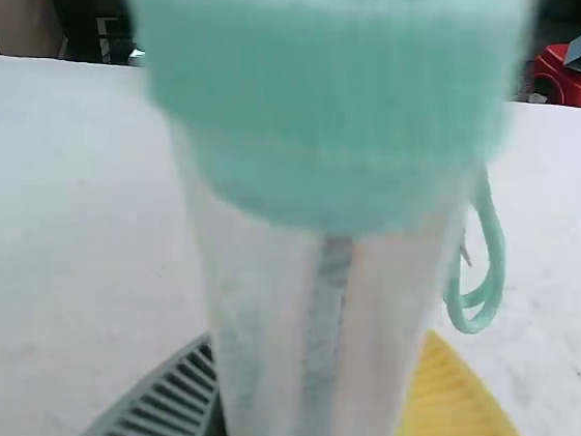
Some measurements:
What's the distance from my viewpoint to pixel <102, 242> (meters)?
Around 0.283 meters
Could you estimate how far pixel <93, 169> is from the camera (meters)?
Around 0.328 meters
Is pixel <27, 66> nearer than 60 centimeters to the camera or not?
Yes
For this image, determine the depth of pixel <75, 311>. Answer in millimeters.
Around 247 millimeters
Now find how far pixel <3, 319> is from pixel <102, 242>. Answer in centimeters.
Around 6.7 centimeters
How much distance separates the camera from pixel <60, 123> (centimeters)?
Around 35.8 centimeters
